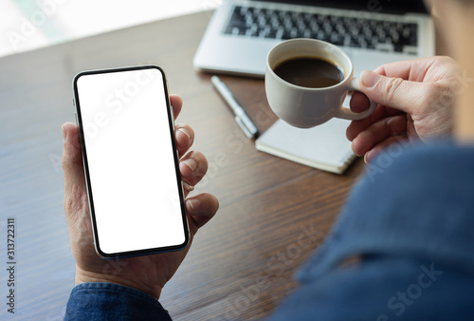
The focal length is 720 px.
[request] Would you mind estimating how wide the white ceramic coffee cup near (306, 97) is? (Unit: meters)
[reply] Best guess: 0.083 meters.
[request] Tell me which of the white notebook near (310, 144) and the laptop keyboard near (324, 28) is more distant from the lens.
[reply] The farther one is the laptop keyboard.
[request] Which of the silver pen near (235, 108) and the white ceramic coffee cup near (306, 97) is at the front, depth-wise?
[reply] The white ceramic coffee cup, by the look of it.
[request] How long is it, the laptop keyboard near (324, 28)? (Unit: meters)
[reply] It's about 0.232 meters long.
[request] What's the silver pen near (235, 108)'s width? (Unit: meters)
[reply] 0.010 meters wide.
